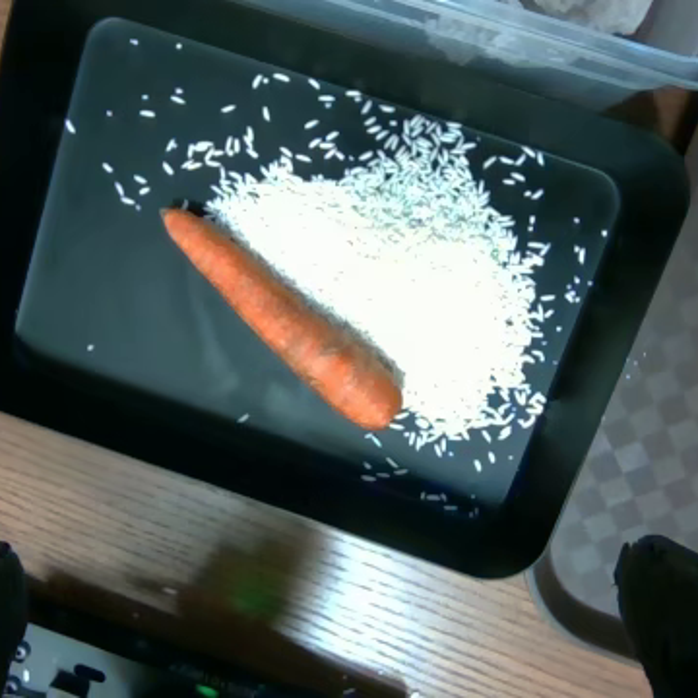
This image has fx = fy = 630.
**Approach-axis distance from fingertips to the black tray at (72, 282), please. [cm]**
21.1

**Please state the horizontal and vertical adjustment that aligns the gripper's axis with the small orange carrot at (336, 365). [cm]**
right: 0.9, then down: 5.1

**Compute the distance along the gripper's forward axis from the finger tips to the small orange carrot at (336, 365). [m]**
0.167

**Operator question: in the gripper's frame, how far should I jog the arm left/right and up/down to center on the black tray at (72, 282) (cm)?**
left: 11.5, then down: 3.0

